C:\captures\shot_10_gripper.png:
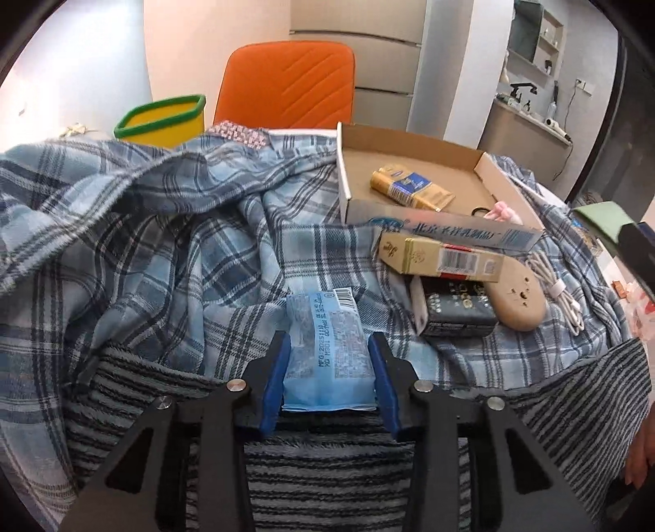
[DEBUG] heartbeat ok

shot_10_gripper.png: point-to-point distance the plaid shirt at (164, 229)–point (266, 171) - 5.2 inches
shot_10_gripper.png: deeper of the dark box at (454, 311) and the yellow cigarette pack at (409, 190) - the yellow cigarette pack
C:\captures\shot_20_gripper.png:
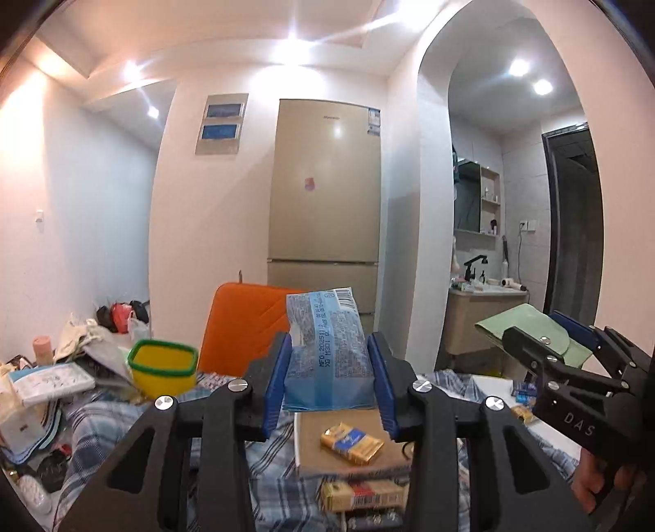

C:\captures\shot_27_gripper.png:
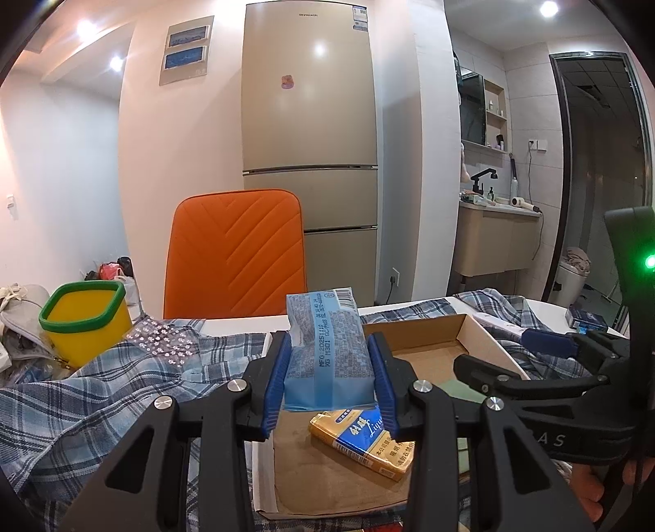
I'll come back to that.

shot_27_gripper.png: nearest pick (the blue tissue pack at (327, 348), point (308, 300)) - the blue tissue pack at (327, 348)
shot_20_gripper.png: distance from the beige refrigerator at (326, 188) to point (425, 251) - 25.0 inches
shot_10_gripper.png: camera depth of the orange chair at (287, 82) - 18.7 inches
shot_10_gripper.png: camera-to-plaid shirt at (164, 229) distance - 7.4 inches
